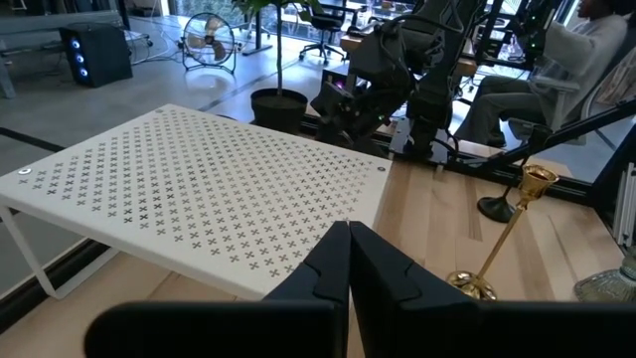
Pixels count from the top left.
[INFO] distance, fingertips to the rack located at (199, 189) (m): 0.229
